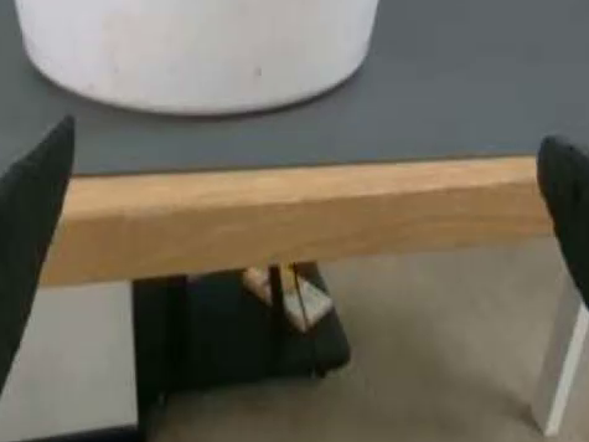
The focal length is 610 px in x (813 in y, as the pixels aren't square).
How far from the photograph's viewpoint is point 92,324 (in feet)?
3.338

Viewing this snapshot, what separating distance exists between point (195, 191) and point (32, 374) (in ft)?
2.984

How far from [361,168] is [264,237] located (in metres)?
0.050

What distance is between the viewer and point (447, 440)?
48.27 inches

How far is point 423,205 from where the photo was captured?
0.856 ft

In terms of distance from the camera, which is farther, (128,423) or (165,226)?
(128,423)

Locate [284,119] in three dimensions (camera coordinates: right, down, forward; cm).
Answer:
(-0.5, -3.7, 28.7)

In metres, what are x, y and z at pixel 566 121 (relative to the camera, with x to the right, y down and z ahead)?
(0.137, -0.039, 0.312)

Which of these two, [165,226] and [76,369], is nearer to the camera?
[165,226]

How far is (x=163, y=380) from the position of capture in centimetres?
119.8

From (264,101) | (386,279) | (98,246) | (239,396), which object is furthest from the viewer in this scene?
(386,279)

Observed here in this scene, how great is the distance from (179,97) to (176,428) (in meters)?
0.993

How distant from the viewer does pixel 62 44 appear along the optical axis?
0.269m

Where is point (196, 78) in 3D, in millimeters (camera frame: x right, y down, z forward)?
(-45, -49, 270)

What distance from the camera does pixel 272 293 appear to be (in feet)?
4.448

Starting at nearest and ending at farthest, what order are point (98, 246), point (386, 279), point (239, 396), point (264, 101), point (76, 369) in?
point (98, 246) < point (264, 101) < point (76, 369) < point (239, 396) < point (386, 279)

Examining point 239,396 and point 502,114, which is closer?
point 502,114

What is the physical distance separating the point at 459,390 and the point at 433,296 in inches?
10.43

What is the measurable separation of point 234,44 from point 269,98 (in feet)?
0.094

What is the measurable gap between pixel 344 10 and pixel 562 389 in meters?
1.095

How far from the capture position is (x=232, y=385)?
1244 mm

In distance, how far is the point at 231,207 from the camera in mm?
243

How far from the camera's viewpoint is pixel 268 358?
1255 millimetres
